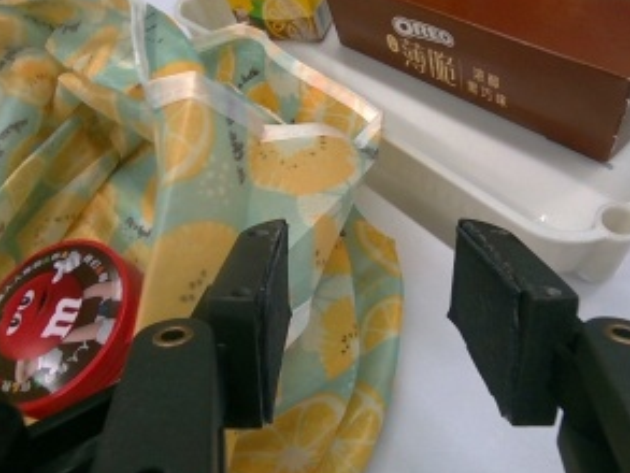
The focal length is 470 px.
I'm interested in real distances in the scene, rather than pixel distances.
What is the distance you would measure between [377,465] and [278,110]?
17.7 cm

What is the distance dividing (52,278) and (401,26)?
8.16 inches

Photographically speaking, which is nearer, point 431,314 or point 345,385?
point 345,385

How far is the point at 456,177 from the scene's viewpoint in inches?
7.62

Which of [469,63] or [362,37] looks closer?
[469,63]

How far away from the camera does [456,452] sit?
0.175 metres

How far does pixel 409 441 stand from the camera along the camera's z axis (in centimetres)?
18.2

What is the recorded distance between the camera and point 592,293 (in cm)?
19.0

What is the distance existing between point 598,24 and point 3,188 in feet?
0.977

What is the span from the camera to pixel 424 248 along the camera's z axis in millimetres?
224

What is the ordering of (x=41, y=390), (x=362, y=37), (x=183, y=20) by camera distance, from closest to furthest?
(x=41, y=390)
(x=362, y=37)
(x=183, y=20)

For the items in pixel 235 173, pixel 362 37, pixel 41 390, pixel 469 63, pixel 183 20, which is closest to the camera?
pixel 235 173

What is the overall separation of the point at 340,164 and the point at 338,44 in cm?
20.1

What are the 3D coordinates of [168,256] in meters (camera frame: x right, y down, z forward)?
(-0.033, 0.005, 0.109)

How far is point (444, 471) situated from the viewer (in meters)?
0.173

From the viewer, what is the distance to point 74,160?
0.298m

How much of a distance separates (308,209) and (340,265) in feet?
0.134

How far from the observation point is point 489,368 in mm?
87

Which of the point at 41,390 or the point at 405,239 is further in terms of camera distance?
the point at 405,239

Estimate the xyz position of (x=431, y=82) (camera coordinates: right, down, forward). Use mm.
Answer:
(69, -90, 272)

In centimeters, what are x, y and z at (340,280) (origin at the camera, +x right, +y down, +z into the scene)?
(1.0, 1.6, 17.0)

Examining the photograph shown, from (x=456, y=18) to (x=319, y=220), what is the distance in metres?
0.144

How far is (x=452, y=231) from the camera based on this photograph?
0.727 feet
